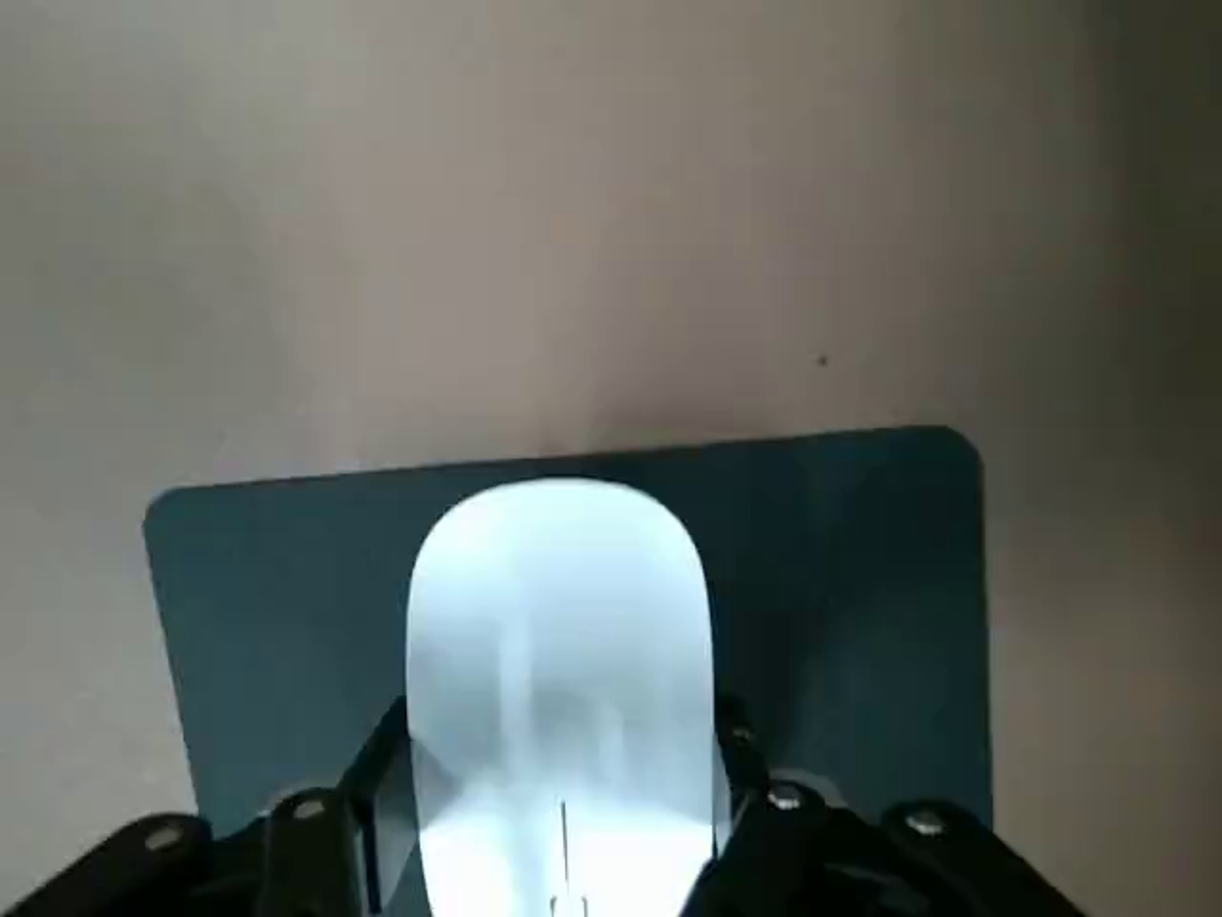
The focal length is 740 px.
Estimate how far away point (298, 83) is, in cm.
17.5
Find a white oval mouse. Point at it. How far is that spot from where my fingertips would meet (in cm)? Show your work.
Where the fingertips would meet: pixel (573, 721), depth ≈ 15.6 cm
White oval mouse: pixel (562, 635), depth ≈ 14.4 cm
Forward = object depth - fingertip depth = 14.4 - 15.6 = -1.2 cm
Right of the fingertips ≈ -0.1 cm
Down from the fingertips ≈ -2.1 cm
Distance = sqrt(forward^2 + right^2 + down^2) = sqrt((-1.2)^2 + (-0.1)^2 + (-2.1)^2) = 2.4 cm
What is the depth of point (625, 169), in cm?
16.9
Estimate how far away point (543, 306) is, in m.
0.175
